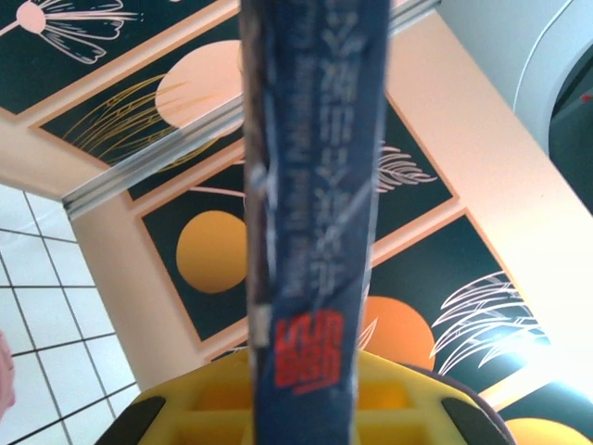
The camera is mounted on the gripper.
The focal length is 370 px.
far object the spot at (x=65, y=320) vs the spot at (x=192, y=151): the spot at (x=192, y=151)
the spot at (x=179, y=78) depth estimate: 26.4 inches
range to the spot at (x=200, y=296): 30.9 inches
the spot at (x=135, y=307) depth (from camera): 30.7 inches
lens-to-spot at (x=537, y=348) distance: 27.5 inches
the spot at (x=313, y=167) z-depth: 1.8 inches
